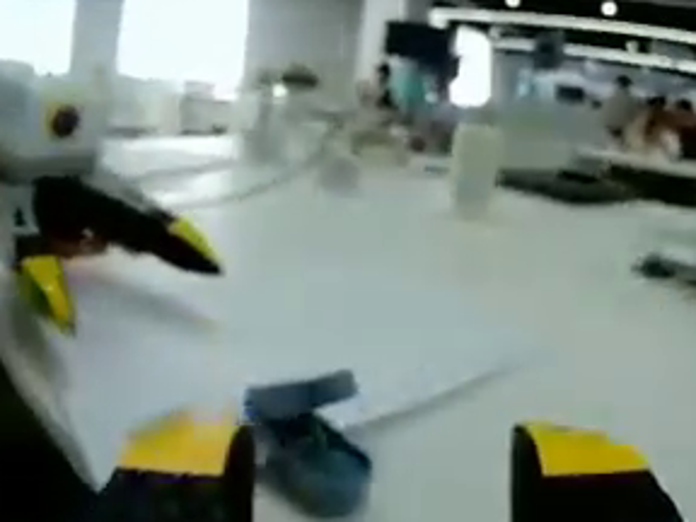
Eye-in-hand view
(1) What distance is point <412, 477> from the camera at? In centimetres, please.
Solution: About 21.2 cm.
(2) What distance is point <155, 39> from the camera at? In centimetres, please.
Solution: About 448.0 cm.
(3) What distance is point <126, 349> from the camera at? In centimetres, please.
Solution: About 28.4 cm.
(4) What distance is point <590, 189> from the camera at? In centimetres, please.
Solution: About 95.8 cm.
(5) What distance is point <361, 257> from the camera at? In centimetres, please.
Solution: About 50.2 cm.
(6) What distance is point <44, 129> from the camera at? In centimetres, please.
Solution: About 28.7 cm.
